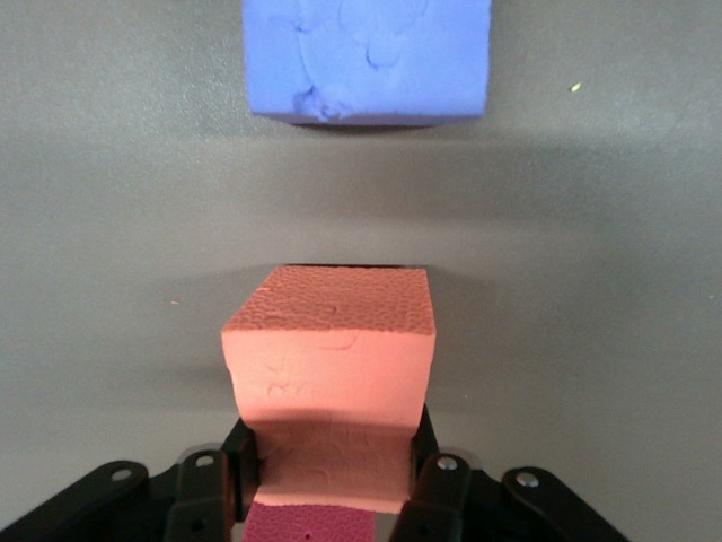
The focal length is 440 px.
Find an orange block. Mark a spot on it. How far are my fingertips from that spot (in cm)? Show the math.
Where the fingertips would meet: at (337, 441), depth ~ 16.4 cm
Orange block: at (329, 344), depth ~ 12.1 cm
Forward = object depth - fingertip depth = 12.1 - 16.4 = -4.3 cm
Right of the fingertips ~ 0.1 cm
Down from the fingertips ~ -4.3 cm
Total distance = sqrt(forward**2 + right**2 + down**2) = sqrt((-4.3)**2 + 0.1**2 + (-4.3)**2) = 6.1 cm
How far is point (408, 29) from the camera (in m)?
0.106
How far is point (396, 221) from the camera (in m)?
0.178
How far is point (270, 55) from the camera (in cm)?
10.7
